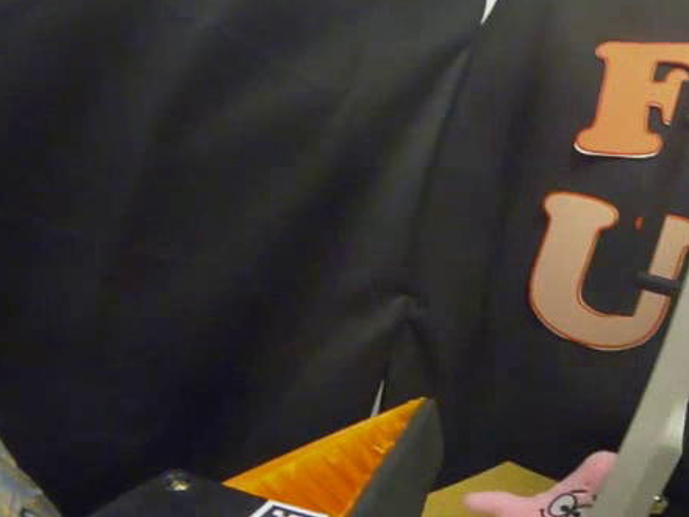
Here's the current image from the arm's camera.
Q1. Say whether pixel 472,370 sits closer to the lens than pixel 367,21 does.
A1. No

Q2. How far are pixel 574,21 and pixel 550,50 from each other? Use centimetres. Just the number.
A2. 10.0

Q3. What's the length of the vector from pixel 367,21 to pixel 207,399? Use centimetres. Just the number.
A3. 77.7

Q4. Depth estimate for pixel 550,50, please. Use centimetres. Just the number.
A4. 92.9

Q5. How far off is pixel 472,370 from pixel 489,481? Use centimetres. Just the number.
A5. 28.4

